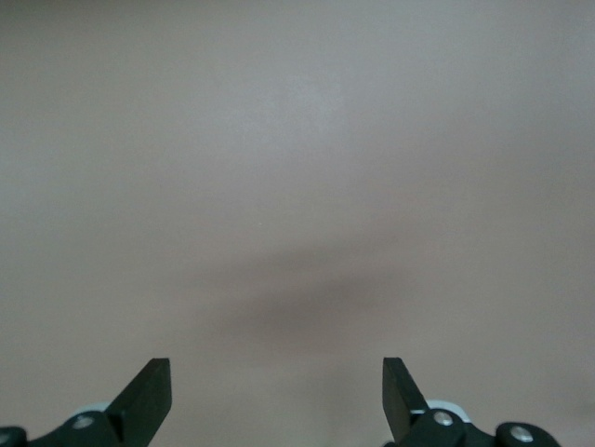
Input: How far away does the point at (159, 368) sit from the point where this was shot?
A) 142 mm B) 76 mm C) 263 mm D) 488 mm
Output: A
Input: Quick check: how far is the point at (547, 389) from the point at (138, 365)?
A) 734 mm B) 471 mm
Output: A
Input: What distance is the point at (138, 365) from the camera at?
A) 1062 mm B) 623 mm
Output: B
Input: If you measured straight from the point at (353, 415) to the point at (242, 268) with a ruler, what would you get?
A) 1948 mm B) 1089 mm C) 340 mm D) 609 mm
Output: C
